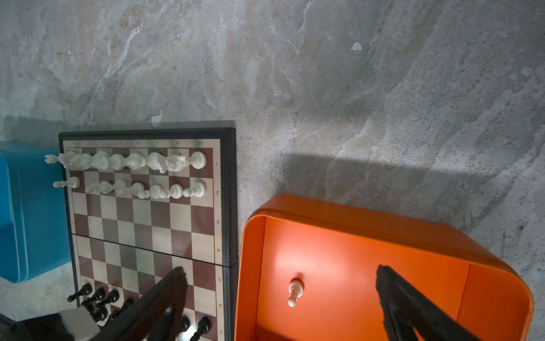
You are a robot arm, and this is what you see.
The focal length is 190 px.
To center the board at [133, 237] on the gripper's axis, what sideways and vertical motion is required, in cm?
Left 19.4 cm, down 10.6 cm.
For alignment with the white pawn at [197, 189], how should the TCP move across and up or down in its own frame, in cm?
Left 8.7 cm, down 2.6 cm.
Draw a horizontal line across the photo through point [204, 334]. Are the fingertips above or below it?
Above.
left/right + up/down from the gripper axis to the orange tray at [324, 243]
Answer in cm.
Right 4.7 cm, down 6.3 cm.
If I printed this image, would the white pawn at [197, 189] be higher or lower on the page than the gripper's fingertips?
Higher.
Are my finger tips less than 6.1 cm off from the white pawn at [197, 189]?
No.
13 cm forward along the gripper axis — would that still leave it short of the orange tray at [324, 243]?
No.
